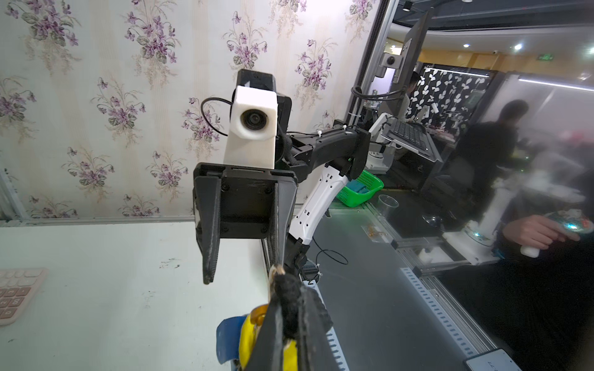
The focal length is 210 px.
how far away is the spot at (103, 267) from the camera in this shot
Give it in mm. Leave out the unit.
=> 523
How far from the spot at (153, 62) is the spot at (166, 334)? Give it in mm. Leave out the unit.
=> 629
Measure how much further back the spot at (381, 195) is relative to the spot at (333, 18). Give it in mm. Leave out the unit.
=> 337
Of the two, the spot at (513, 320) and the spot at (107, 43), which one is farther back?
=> spot at (513, 320)
